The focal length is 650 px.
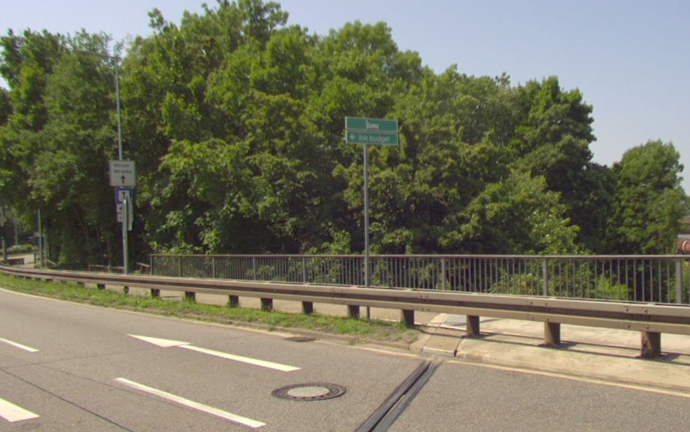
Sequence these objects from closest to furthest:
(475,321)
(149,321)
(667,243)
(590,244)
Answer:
(475,321) → (149,321) → (590,244) → (667,243)

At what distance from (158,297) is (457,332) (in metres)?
10.1

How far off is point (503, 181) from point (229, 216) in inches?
437

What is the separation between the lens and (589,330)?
30.3 feet

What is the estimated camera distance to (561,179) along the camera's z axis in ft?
164

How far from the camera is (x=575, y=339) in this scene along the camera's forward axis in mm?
8663

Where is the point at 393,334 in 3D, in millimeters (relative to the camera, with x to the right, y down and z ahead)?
(754, 1772, 9892)

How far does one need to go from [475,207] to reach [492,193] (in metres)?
0.83

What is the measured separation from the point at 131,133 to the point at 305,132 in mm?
8062

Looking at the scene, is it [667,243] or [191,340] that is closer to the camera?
[191,340]

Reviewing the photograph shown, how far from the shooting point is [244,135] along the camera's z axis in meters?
25.7

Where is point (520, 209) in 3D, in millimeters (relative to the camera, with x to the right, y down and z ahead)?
(6228, -225, 22710)

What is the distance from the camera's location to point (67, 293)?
70.7ft

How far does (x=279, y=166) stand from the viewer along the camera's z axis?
20342 mm

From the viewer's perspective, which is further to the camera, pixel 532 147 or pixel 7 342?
pixel 532 147

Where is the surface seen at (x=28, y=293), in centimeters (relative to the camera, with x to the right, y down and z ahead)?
(-1150, 277, 2430)

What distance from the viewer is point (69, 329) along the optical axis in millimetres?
12953

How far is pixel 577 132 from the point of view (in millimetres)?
51595

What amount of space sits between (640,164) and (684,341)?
62518mm

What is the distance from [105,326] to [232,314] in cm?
261

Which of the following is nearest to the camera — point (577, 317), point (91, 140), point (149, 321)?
point (577, 317)

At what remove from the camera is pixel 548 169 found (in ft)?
168

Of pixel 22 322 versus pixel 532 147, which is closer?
pixel 22 322
